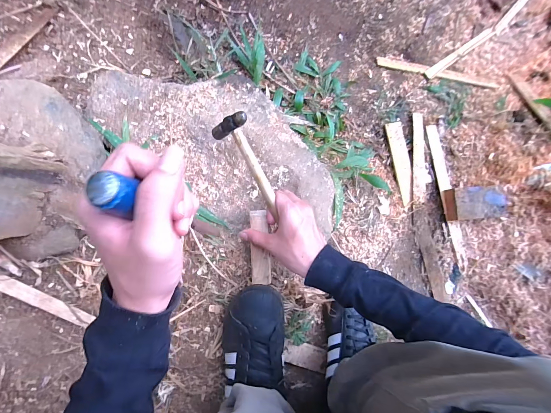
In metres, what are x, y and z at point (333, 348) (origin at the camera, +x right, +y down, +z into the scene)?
(0.105, 0.258, 0.499)

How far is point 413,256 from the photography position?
718mm

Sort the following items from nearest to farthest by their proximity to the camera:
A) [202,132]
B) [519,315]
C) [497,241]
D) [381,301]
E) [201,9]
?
[381,301] → [202,132] → [201,9] → [519,315] → [497,241]

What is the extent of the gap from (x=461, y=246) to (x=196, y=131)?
2.386ft

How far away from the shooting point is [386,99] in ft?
2.396

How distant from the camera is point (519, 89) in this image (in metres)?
0.889

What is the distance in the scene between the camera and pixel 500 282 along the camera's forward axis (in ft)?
2.298

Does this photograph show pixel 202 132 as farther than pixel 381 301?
Yes

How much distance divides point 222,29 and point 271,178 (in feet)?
1.305

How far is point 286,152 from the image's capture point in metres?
0.458

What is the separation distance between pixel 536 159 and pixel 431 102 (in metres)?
0.340

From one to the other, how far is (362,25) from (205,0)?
1.467ft

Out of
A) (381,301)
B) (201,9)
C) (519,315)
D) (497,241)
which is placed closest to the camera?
(381,301)

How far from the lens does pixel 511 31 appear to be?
3.084ft

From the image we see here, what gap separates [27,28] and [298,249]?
56.9cm

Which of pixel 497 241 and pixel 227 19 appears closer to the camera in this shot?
pixel 227 19

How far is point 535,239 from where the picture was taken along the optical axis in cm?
71.7

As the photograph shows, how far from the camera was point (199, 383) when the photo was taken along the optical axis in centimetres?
48.1

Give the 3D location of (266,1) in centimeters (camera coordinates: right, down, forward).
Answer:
(-2.1, -48.9, 65.8)

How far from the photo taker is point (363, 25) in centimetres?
78.4

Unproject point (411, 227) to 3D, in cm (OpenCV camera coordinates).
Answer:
(35.2, 5.4, 71.7)

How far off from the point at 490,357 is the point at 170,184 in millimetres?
251

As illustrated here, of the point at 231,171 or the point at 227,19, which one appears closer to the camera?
the point at 231,171
